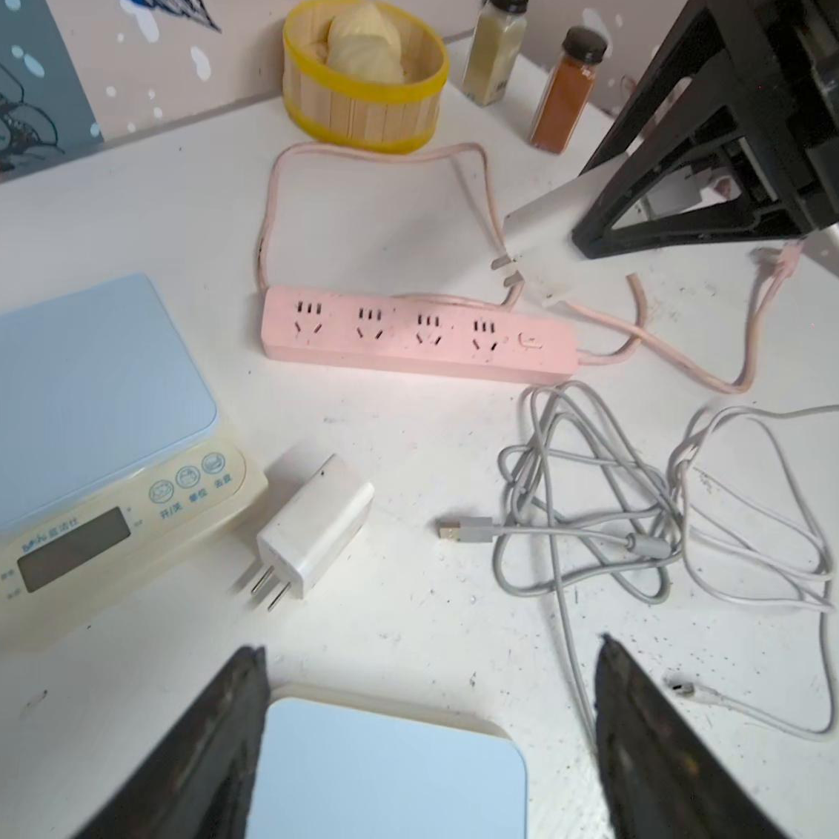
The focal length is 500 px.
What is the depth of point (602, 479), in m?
0.360
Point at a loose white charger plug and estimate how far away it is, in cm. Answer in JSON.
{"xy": [317, 527], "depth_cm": 24.8}
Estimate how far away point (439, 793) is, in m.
0.220
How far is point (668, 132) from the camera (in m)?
0.169
